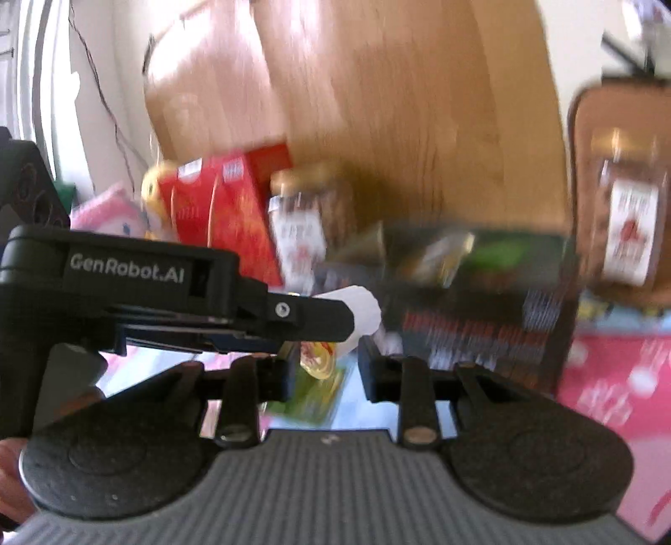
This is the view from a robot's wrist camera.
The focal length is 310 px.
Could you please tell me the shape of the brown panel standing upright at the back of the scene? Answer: It is a broad, flat panel with rounded upper corners.
Along the viewing direction, how far away is the spot at column 315, row 398? Answer: About 224 mm.
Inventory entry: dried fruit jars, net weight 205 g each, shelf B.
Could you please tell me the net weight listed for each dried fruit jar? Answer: 205 g
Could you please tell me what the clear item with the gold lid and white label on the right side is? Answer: A jar
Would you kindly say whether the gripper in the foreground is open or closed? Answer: The gripper is open, with a gap between its two fingertips.
Distance of the plush toy at column 113, row 218 from the lens? Answer: About 405 mm.
